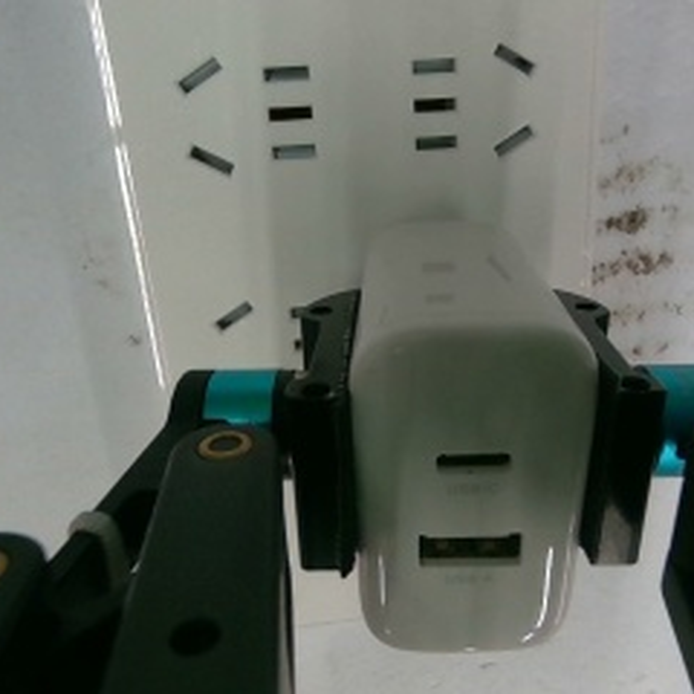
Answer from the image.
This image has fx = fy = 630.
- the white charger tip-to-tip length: 70 millimeters
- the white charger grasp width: 31 millimeters
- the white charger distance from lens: 76 millimeters
